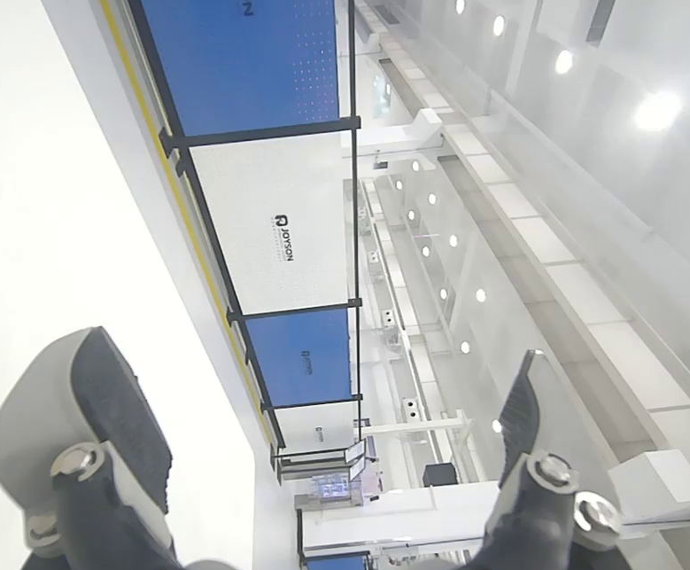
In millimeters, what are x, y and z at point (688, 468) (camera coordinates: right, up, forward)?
(2498, -1324, 2875)

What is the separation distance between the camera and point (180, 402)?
543mm

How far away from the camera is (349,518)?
356.1cm

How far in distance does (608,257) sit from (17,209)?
483.5cm

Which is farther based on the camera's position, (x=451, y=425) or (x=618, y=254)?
(x=451, y=425)

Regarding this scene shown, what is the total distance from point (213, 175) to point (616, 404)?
3.877 metres

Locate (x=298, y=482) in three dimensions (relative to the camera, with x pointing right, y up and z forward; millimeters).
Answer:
(-476, -2004, 3854)

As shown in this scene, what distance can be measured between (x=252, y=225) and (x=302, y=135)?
23.87 inches

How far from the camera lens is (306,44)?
2.080m

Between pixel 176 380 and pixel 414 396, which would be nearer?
pixel 176 380

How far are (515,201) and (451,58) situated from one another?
3.157 m

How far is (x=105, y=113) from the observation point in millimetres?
1736

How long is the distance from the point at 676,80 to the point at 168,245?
4.121m

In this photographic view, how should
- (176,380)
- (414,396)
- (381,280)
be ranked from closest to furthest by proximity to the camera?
1. (176,380)
2. (414,396)
3. (381,280)

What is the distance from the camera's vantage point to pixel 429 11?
7300 millimetres

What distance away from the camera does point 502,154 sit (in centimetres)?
573.3

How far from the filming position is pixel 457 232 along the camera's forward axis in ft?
19.848

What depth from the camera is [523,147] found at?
5379 mm

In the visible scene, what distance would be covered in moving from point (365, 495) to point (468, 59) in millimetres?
6242

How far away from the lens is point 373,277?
6.896m

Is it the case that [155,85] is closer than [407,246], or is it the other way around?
[155,85]

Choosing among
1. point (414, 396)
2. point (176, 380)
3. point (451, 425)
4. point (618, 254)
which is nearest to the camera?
point (176, 380)

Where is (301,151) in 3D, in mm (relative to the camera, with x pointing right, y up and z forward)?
(-243, 727, 2298)
